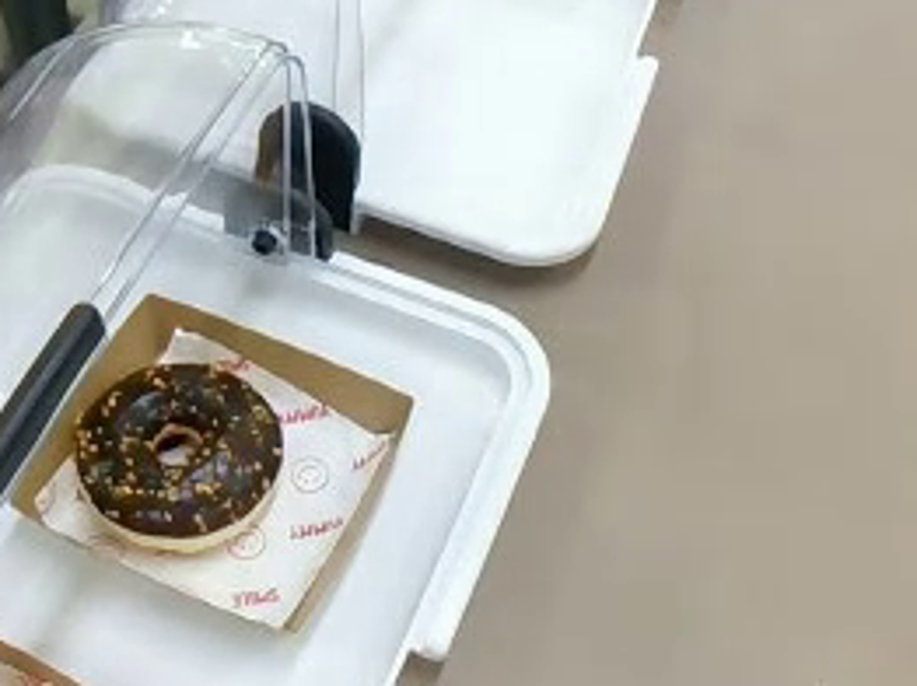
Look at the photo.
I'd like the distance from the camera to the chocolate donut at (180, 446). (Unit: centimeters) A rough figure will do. 57 cm
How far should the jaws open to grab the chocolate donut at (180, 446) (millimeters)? 91 mm
